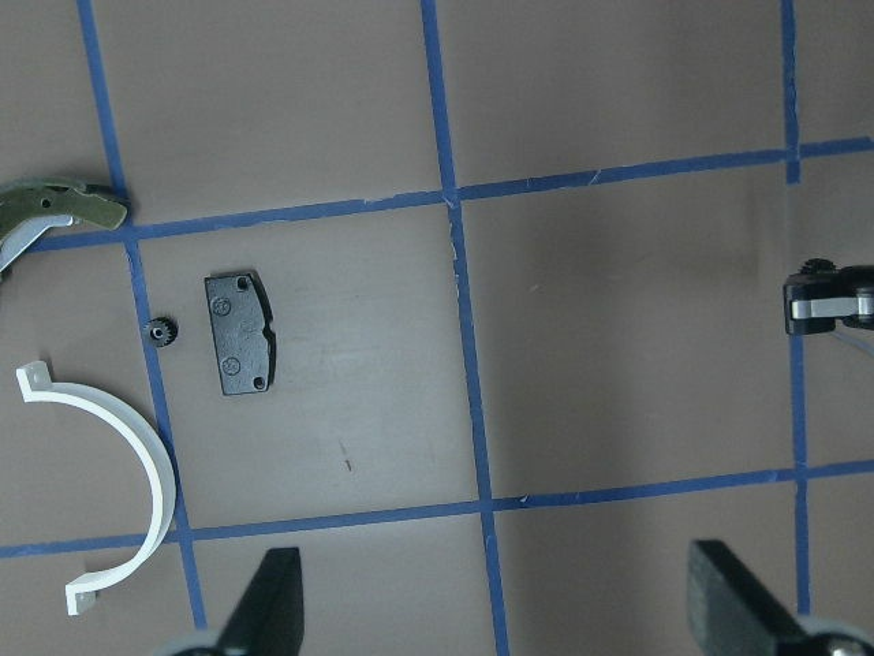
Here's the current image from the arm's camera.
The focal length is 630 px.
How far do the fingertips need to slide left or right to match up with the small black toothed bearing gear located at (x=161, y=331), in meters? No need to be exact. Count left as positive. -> +0.22
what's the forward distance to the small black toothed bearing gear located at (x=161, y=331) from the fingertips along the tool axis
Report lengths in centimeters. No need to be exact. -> 31
